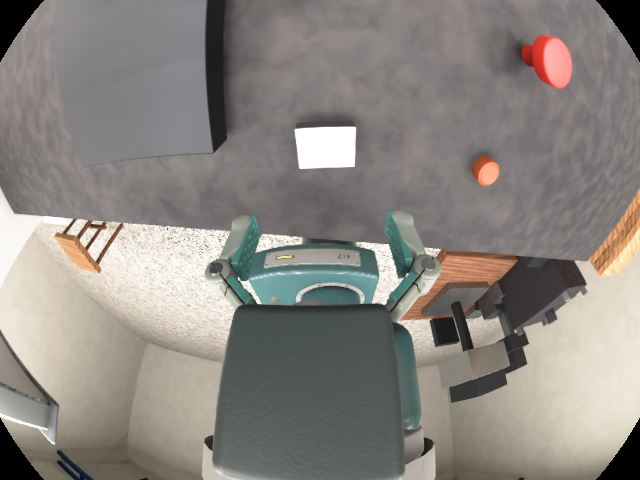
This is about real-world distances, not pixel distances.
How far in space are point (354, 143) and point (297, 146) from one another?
0.059 m

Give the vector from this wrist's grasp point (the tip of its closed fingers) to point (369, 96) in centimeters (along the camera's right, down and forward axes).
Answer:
(5.0, -13.8, 7.1)

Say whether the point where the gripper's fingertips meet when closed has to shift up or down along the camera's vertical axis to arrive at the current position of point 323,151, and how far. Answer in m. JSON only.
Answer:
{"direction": "up", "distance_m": 0.081}

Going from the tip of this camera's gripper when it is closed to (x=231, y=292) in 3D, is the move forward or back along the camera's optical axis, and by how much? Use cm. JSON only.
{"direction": "back", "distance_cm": 3.8}

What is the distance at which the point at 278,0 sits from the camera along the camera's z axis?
0.375ft

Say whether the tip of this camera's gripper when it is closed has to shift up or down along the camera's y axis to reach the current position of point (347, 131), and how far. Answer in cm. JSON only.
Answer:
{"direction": "up", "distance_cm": 9.7}

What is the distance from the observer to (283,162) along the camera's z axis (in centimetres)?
25.1

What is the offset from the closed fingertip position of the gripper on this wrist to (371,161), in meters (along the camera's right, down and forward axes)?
(0.061, -0.084, 0.128)

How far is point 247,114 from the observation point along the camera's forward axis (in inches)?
8.06

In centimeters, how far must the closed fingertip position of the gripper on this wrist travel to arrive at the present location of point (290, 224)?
21.0

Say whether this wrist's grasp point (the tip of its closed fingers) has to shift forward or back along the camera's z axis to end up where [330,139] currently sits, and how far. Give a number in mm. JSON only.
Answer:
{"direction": "forward", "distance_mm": 87}

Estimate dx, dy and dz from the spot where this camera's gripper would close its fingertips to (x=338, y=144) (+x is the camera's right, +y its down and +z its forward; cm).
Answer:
(1.8, -8.7, 9.0)

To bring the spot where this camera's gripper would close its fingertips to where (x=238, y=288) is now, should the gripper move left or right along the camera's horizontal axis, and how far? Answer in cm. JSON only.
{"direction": "left", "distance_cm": 3.4}

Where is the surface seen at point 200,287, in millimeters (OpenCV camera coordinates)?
(-1318, 524, 2151)

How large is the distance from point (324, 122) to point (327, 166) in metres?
0.048

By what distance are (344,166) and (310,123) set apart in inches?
2.33

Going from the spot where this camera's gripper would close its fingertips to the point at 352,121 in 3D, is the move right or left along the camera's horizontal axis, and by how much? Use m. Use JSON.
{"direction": "right", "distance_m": 0.033}

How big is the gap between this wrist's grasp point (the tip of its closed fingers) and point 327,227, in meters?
0.209

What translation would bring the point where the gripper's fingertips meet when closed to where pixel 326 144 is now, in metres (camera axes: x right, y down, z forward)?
(0.006, -0.087, 0.091)

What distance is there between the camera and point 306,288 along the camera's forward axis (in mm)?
479
